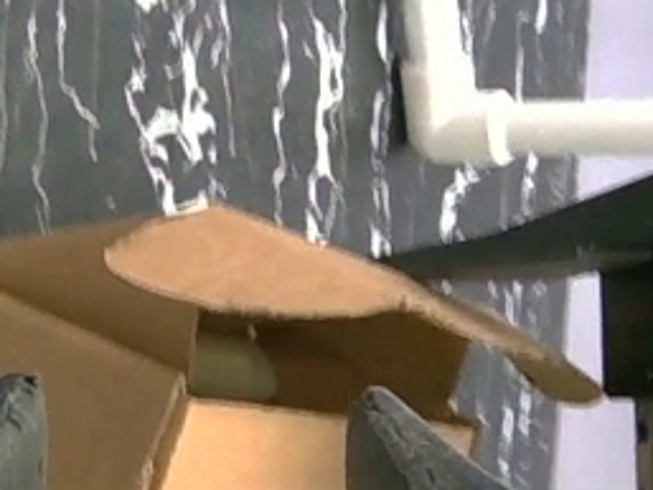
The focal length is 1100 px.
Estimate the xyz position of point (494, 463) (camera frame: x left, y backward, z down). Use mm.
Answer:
(-103, -702, 137)

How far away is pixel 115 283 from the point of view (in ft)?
0.780

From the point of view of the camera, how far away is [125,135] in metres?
0.355

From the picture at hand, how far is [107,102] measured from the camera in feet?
1.131

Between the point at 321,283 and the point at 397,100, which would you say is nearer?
the point at 321,283

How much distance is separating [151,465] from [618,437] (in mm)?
666

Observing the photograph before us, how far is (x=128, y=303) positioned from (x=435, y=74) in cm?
31.4

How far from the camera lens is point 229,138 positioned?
16.14 inches

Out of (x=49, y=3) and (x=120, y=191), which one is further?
(x=120, y=191)

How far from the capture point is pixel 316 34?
465mm

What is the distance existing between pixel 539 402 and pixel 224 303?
0.589 m

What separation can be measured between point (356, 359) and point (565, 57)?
1.630 feet

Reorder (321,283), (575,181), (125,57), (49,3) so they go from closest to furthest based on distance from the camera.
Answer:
1. (321,283)
2. (49,3)
3. (125,57)
4. (575,181)

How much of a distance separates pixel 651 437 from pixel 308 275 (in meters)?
0.138

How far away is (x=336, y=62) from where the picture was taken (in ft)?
1.582

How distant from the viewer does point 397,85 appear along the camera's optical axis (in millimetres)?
538

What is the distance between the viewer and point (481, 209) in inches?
25.68

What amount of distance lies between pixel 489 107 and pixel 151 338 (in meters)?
0.318

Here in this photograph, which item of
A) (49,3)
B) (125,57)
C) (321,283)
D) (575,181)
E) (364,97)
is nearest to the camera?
(321,283)

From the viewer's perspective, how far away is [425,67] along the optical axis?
52.2 centimetres

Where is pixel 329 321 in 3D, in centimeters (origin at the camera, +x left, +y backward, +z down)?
(0.0, -34.8, 2.4)

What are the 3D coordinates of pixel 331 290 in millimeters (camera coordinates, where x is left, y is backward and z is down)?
(-1, -248, 10)
